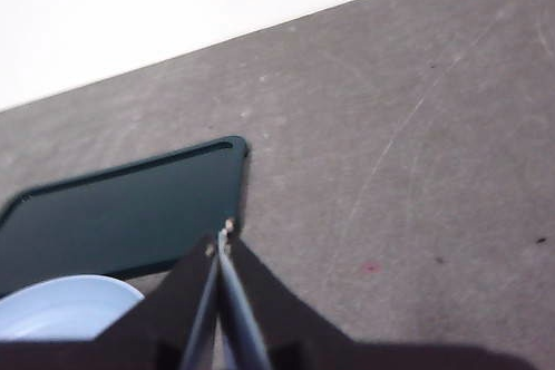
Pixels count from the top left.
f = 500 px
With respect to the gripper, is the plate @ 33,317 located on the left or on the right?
Left.

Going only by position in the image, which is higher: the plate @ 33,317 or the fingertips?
The fingertips.

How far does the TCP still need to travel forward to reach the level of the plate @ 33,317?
173mm.

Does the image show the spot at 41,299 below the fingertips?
Yes.

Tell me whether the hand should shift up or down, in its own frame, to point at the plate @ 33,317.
Down.

